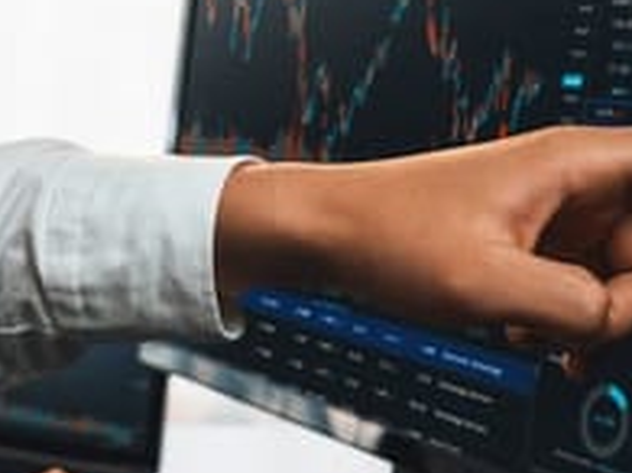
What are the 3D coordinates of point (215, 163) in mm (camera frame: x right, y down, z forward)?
(-44, -31, 861)

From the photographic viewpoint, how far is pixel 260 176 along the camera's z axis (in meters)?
0.85

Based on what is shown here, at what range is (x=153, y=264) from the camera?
85cm

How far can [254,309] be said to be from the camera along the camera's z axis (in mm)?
1160

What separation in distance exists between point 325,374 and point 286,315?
0.05 metres

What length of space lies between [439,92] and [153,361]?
1.15 feet

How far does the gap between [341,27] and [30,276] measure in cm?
31

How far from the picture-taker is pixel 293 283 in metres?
0.86

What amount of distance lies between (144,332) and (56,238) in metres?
0.06

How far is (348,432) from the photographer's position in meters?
1.08

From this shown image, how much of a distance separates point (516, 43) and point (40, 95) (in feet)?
4.35

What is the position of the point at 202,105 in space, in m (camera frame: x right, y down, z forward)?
(-0.07, -0.08, 1.27)

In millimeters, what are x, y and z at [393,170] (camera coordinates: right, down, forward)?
(30, -26, 795)

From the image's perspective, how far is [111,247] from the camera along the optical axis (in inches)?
33.9

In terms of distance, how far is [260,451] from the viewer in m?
1.57

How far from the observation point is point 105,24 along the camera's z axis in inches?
88.6

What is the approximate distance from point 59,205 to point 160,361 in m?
0.42

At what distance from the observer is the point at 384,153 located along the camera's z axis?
3.52 ft
